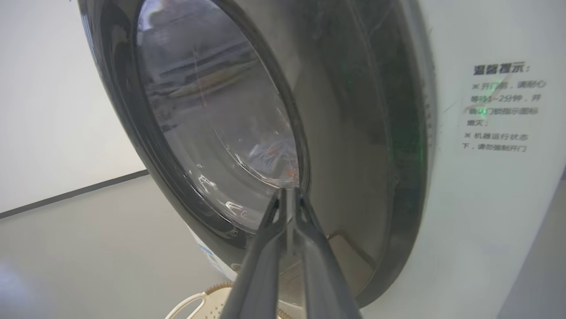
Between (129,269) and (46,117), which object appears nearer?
(129,269)

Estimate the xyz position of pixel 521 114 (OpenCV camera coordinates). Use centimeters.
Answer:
(9.9, -1.9, 8.4)

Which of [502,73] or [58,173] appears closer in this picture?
[502,73]

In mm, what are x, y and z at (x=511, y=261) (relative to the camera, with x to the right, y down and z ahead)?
(123, 55, 109)

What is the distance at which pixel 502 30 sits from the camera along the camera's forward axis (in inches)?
3.04

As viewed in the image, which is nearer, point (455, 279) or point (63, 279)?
point (455, 279)

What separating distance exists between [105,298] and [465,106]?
2.902ft

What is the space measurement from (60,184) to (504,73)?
154.4cm

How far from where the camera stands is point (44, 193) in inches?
39.49

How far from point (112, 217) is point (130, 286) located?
19.24 inches

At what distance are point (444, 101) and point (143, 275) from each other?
2.744 ft

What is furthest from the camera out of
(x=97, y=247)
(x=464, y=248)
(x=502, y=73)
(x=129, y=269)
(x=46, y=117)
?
(x=46, y=117)

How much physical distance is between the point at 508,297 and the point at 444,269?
1.40 inches

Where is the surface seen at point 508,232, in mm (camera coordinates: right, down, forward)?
(115, 38, 104)

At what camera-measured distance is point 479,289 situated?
0.126 metres

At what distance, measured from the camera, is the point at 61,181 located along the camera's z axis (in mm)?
1025

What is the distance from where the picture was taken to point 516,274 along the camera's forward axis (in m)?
0.110

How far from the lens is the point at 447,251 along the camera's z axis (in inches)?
5.08

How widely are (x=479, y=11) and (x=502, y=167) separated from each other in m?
0.069

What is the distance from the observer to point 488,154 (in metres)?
0.097

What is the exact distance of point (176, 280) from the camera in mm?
606

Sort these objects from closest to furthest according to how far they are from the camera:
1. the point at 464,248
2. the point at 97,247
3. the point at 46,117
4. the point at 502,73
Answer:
the point at 502,73, the point at 464,248, the point at 97,247, the point at 46,117

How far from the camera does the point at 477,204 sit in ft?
0.355
